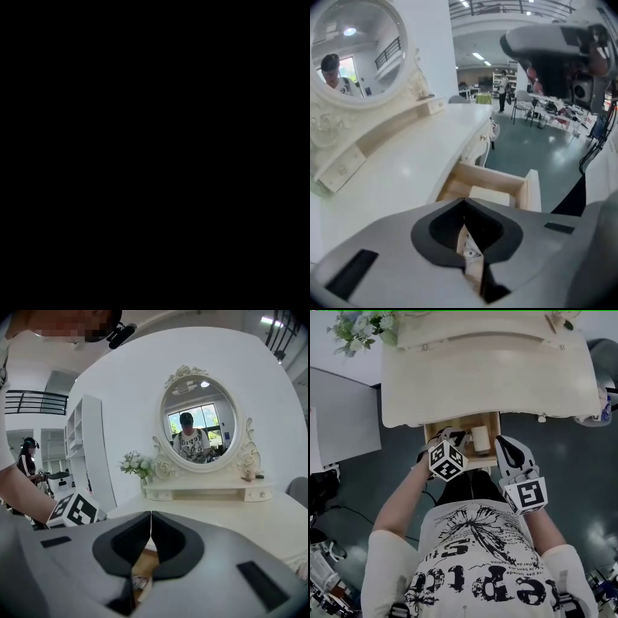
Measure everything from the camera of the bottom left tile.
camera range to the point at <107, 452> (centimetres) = 94
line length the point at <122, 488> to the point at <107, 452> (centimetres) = 43
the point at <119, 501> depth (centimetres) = 95
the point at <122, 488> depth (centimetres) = 89
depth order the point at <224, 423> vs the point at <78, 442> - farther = point at <78, 442>
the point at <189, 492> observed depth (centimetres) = 53
